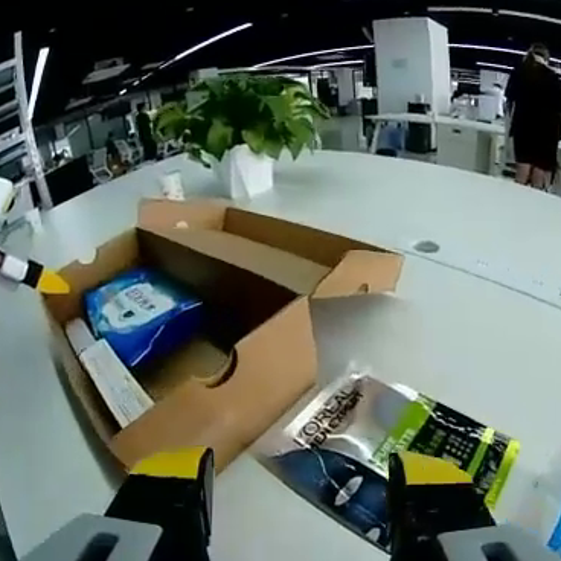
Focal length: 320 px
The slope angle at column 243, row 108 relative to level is 85°.
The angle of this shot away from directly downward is 59°.
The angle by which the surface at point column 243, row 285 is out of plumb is 7°.
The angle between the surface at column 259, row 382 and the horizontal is 90°.
